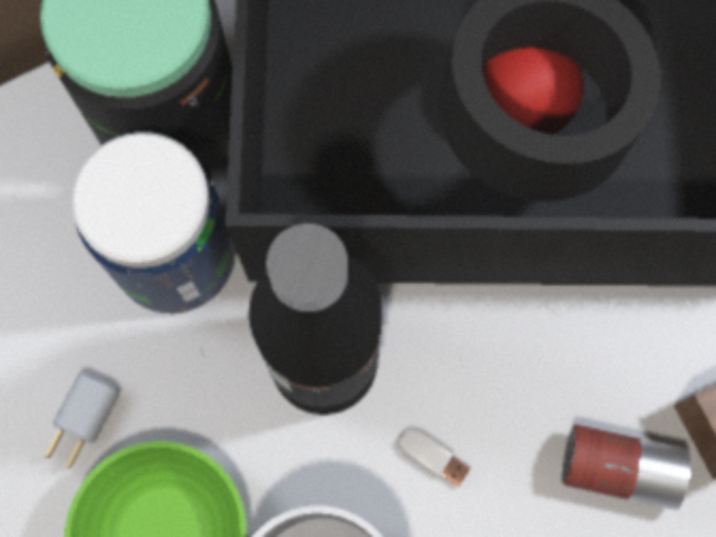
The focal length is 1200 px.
<question>Estimate the distance that separates the battery near (625, 467) and the jar near (141, 45). (Unit: m) Roughly is fine. Digits only.</question>
<answer>0.32</answer>
<question>Work out how far the spot at (599, 105) is from the camera's viewpoint. (Unit: m) Roughly is fine. Digits only.</question>
<answer>0.70</answer>
<question>Please estimate how far the charger near (84, 412) lies from the spot at (599, 105). (Unit: m) Roughly is fine. Digits only.</question>
<answer>0.34</answer>
<question>Tell me how far it is between the spot at (342, 207) and the spot at (506, 224). (Unit: m) Roughly is fine. Digits only.</question>
<answer>0.15</answer>
<question>What's the distance to the charger near (84, 412) from the camera position, in m? Roughly is fine. Digits only.</question>
<answer>0.65</answer>
<question>In this picture, how far from the camera is the battery near (625, 467), in m? Roughly is fine. Digits only.</question>
<answer>0.62</answer>
<question>If I drew a straight line from the spot at (182, 463) to the spot at (510, 344), how long would it be, in m? Roughly is fine. Digits only.</question>
<answer>0.19</answer>
<question>how far between the spot at (329, 58) and the spot at (670, 495)
(Unit: m) Roughly is fine. Digits only.</question>
<answer>0.31</answer>
